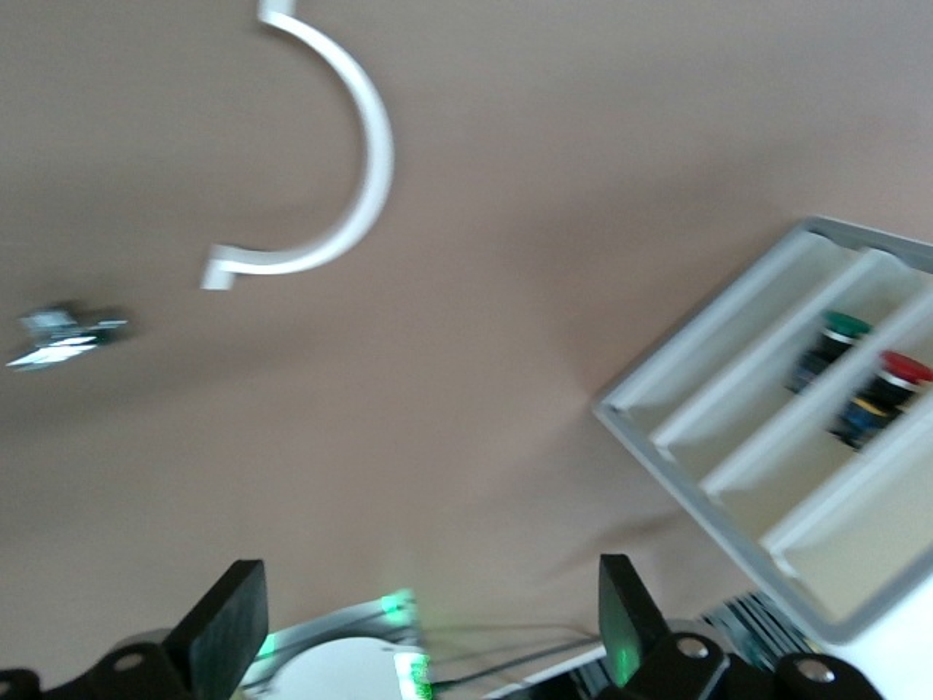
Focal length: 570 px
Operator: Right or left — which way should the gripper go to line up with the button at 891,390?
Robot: right
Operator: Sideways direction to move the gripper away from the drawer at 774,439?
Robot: left
